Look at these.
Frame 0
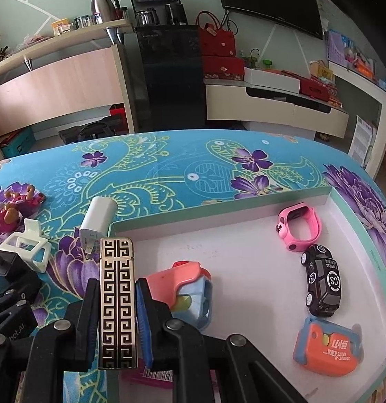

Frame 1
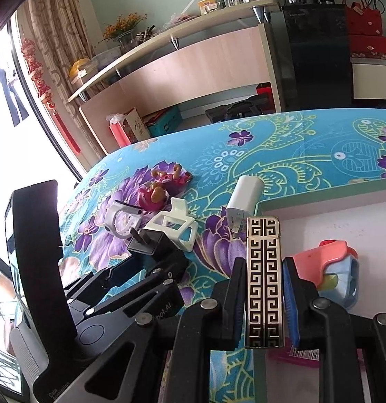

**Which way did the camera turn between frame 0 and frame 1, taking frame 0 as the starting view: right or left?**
Left

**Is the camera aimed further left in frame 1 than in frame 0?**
Yes

